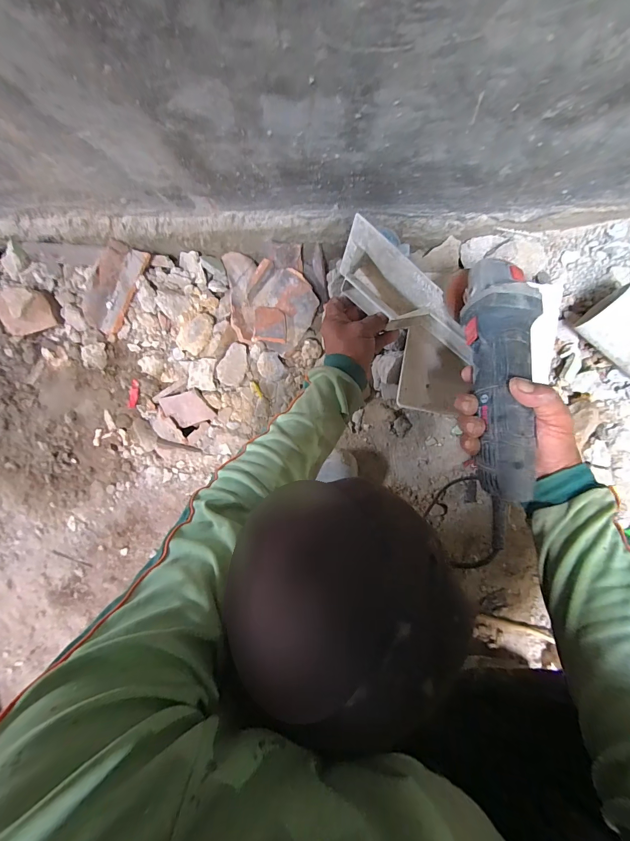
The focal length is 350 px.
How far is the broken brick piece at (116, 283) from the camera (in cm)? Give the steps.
Opposite edges: (129, 247), (94, 328)
Actual size ≈ 17.4 cm
Size in the image = √((129 - 94)² + (328 - 247)²) = 88 px
Distance = focal length × actual size / size in the image = 350 × 17.4 / 88 = 69.2 cm
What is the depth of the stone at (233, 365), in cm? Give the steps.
Opposite edges: (244, 344), (223, 386)
Actual size ≈ 8.9 cm
Size in the image = √((244 - 223)² + (386 - 344)²) = 47 px
Distance = focal length × actual size / size in the image = 350 × 8.9 / 47 = 66.3 cm
